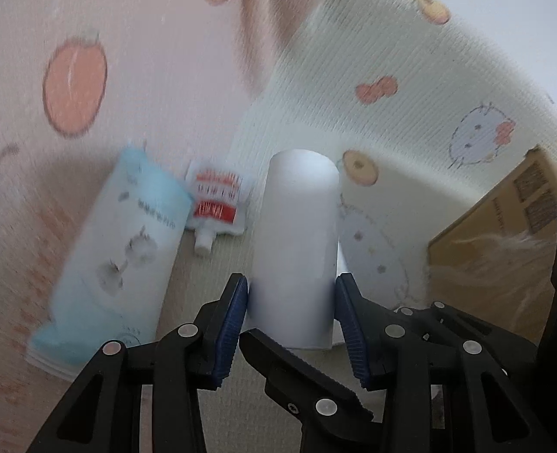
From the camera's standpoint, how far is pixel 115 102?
16.1 centimetres

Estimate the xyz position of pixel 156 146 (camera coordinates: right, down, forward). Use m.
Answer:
(-0.113, -0.071, 0.218)

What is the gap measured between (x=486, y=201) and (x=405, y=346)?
0.23m

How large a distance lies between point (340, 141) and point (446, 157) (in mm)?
186

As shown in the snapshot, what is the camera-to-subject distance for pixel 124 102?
6.67 inches

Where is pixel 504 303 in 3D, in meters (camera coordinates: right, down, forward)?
(0.178, 0.065, 0.149)

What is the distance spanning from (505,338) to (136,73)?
29.5 centimetres

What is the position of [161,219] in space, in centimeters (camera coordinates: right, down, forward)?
(-8.8, -0.4, 18.7)

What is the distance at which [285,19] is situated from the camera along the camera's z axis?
24.9 cm

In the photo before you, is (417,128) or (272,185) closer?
(272,185)

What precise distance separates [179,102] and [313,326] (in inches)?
9.05

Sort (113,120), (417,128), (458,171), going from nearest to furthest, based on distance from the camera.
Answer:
(113,120), (417,128), (458,171)

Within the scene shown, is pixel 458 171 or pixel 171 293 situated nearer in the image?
pixel 171 293

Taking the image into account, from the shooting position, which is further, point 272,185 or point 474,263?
point 474,263

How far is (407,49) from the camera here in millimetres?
246

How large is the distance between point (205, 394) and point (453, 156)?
0.46 meters

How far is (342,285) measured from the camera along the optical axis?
4.25 inches

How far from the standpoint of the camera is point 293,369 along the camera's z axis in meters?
0.08

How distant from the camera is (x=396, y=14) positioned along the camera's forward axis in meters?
0.21

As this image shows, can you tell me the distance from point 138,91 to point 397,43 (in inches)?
11.49

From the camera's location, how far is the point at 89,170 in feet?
0.51

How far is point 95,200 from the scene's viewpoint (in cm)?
16.6

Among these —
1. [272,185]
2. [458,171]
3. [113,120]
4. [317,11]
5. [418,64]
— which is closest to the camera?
[272,185]
